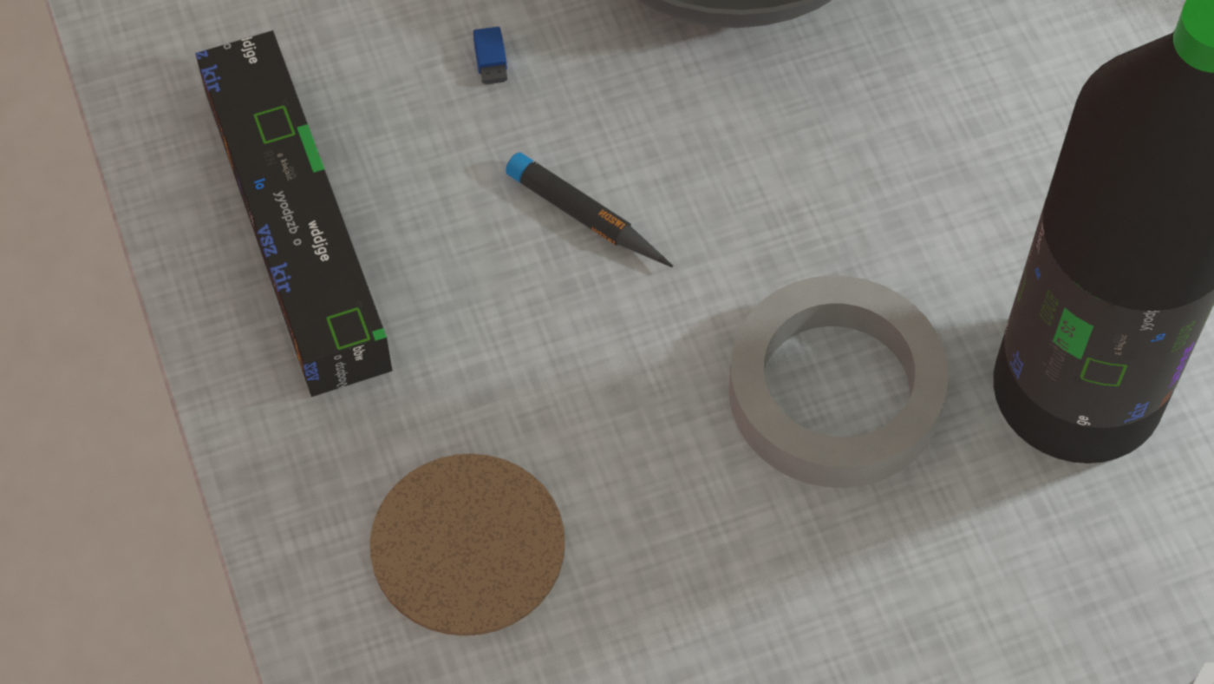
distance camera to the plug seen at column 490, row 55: 1.3 m
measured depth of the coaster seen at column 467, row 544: 1.1 m
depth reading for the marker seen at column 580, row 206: 1.2 m
